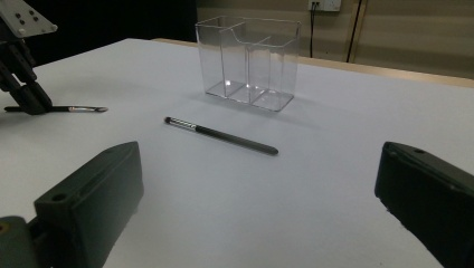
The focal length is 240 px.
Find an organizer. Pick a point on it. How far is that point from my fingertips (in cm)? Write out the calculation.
Where the fingertips would meet: pixel (255, 147), depth ≈ 11.2 cm
Organizer: pixel (249, 47), depth ≈ 28.7 cm
Forward = object depth - fingertip depth = 28.7 - 11.2 = 17.5 cm
Right of the fingertips ≈ 0.7 cm
Down from the fingertips ≈ -10.8 cm
Distance = sqrt(forward^2 + right^2 + down^2) = sqrt(17.5^2 + 0.7^2 + (-10.8)^2) = 20.6 cm
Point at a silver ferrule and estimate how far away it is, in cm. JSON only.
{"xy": [174, 122], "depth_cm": 30.5}
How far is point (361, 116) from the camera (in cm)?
30.0
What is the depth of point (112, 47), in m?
0.621
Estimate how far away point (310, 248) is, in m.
0.169
